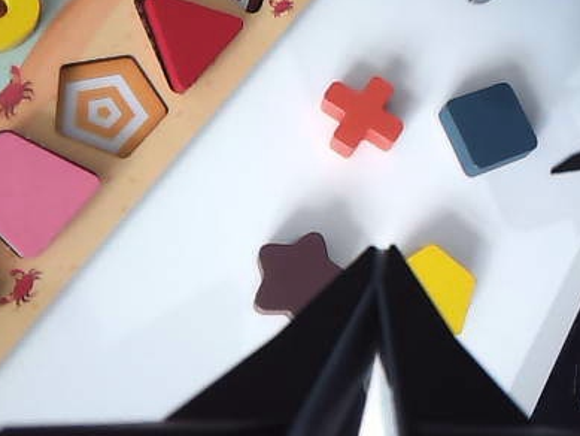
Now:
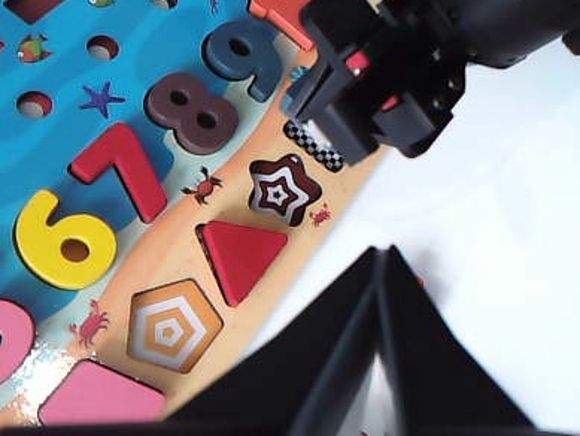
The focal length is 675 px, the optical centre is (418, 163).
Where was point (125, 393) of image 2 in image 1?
[55, 172]
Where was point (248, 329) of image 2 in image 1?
[195, 120]
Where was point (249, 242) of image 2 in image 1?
[199, 24]
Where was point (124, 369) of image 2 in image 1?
[53, 146]
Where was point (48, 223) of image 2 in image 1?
out of view
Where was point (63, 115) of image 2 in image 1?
out of view
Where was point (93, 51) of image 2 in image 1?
out of view
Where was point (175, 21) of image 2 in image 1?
out of view
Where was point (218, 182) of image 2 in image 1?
out of view
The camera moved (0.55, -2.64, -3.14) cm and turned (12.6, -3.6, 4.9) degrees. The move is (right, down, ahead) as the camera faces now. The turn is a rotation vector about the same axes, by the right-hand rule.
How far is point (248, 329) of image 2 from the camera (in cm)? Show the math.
In image 1: (195, 120)
Lens distortion: small
Corrected for the turn = (195, 120) rotated by (-12.6, 3.6, -4.9) degrees = (242, 286)
Disparity in y = 286 - 329 = -43 px
Pixels from centre = 286 - 163 = 123 px
Depth = (focal length * move down - pixels from centre * move ahead) / disparity = (675 * (-2.64) - 123 * (-3.14)) / (-43) = (-1782 - (-386.22)) / (-43) = -1395.78 / (-43) = 32.5 cm
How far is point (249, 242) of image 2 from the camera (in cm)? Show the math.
In image 1: (199, 24)
Lens distortion: small
Corrected for the turn = (199, 24) rotated by (-12.6, 3.6, -4.9) degrees = (244, 192)
Disparity in y = 192 - 242 = -50 px
Pixels from centre = 192 - 163 = 29 px
Depth = (focal length * move down - pixels from centre * move ahead) / disparity = (675 * (-2.64) - 29 * (-3.14)) / (-50) = (-1782 - (-91.06)) / (-50) = -1690.94 / (-50) = 33.8 cm
